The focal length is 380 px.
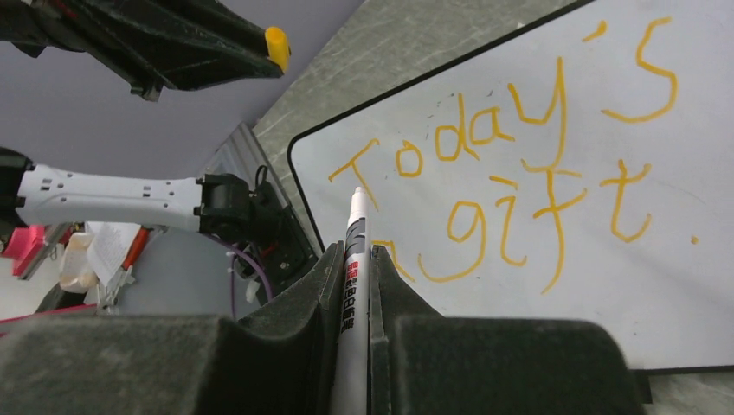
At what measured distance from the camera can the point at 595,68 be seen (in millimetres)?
274

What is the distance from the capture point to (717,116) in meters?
0.251

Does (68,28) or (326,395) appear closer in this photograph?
(326,395)

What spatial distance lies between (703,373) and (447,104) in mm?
310

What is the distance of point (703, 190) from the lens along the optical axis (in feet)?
0.863

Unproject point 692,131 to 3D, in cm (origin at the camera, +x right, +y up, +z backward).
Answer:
(22.2, 5.1, -25.8)

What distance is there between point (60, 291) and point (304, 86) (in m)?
0.859

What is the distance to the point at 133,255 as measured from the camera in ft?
2.827

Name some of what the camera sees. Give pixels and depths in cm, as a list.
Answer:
- marker [356, 229]: 15.2 cm
- cap [276, 41]: 25.1 cm

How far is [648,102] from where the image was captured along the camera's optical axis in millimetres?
265

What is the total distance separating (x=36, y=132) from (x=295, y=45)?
47.4 cm

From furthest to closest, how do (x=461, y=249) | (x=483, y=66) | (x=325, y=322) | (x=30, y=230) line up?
(x=30, y=230) > (x=461, y=249) > (x=483, y=66) > (x=325, y=322)

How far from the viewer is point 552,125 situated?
295 mm

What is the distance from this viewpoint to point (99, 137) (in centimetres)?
68.5

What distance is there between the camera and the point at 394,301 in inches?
3.51

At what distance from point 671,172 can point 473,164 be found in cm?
14.1

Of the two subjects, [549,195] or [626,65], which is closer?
[626,65]

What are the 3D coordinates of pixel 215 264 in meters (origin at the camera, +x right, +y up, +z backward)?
(-0.297, -0.111, -0.702)
